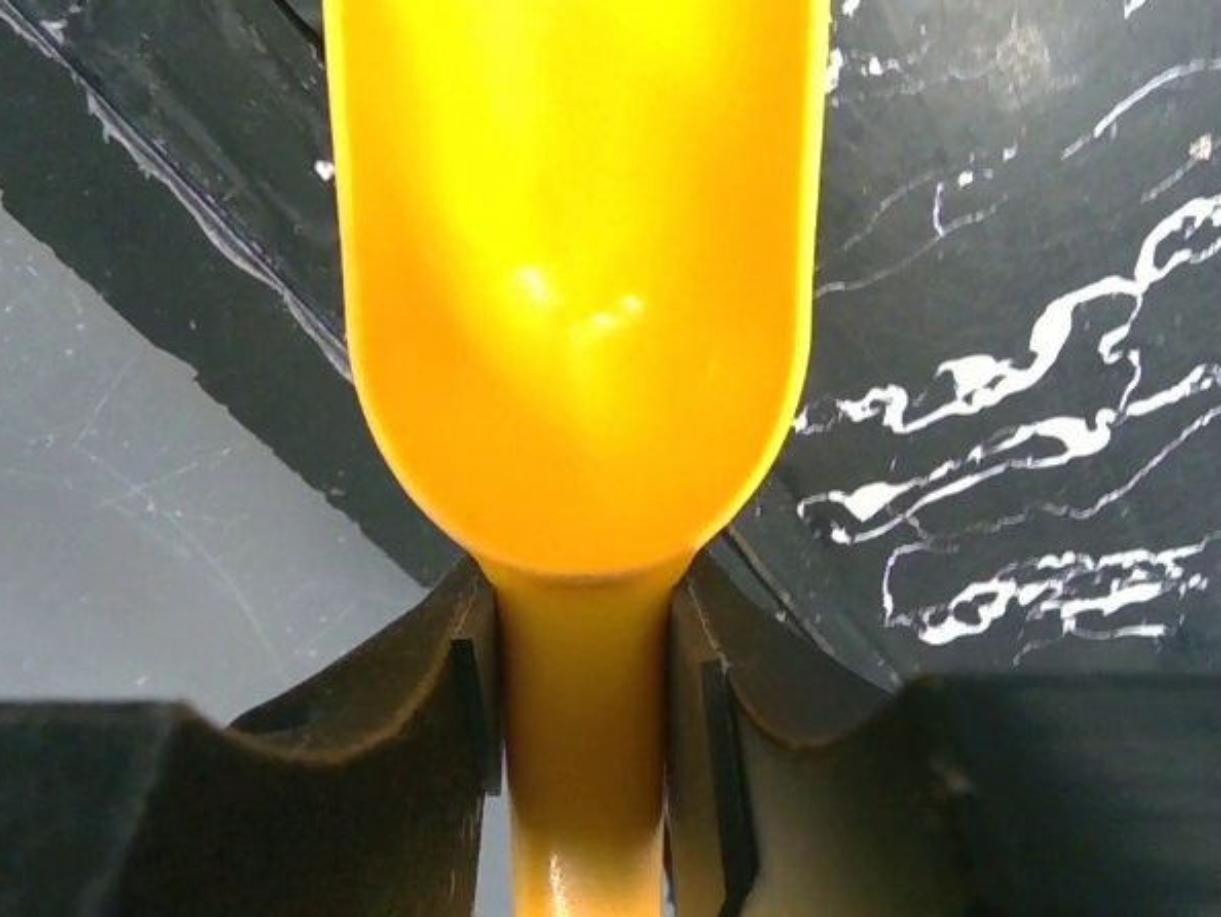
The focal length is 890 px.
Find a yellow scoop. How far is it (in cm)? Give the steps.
Location: (576, 68)
Opposite edges: (368, 422), (788, 422)
Size in the image = 788 - 368 = 420 px
Actual size ~ 5.5 cm
Depth = focal length * actual size / size in the image = 890 * 5.5 / 420 = 11.7 cm
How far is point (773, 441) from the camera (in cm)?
11.8
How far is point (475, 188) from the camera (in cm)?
12.4
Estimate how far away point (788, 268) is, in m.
0.117
